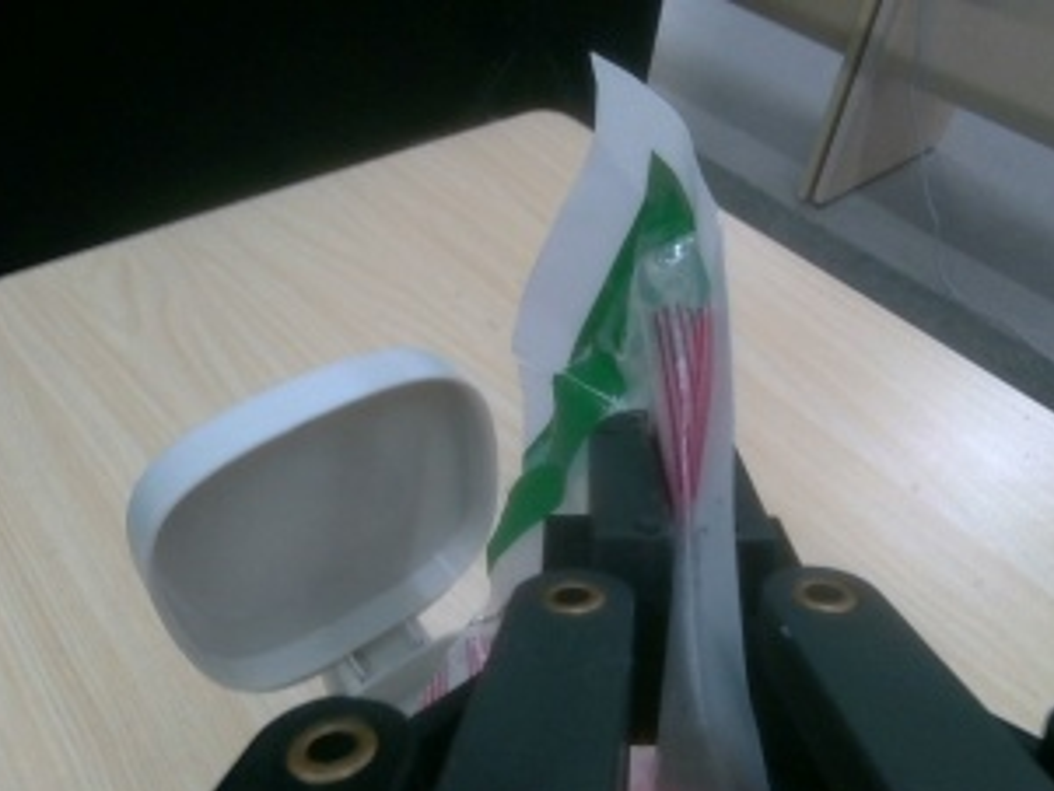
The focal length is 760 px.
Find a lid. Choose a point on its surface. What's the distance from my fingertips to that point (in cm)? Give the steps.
Where the fingertips would meet: pixel (640, 465), depth ≈ 11.2 cm
Lid: pixel (309, 512), depth ≈ 15.0 cm
Forward = object depth - fingertip depth = 15.0 - 11.2 = 3.8 cm
Right of the fingertips ≈ -6.2 cm
Down from the fingertips ≈ 1.2 cm
Straight-line distance = √(forward² + right² + down²) = √(3.8² + (-6.2)² + 1.2²) = 7.4 cm
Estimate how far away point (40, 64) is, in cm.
66.4
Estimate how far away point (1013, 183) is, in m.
2.077
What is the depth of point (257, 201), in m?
0.478
